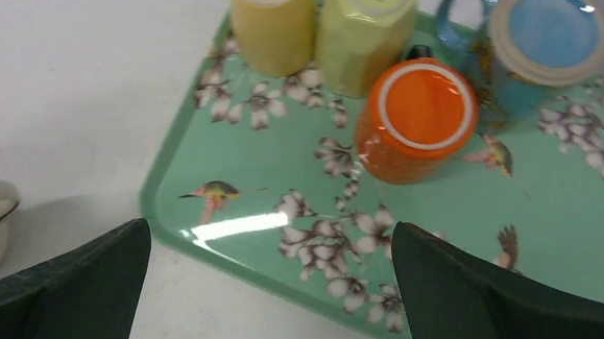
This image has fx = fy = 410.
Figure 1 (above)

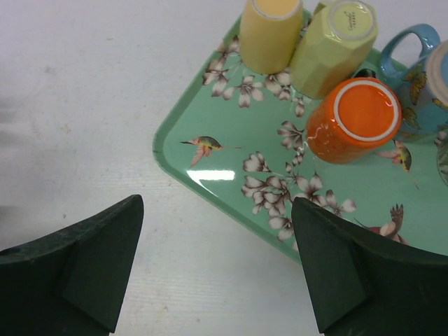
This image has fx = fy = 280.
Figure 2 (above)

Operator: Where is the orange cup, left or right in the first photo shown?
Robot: Right.
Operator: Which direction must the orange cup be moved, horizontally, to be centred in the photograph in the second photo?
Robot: Left.
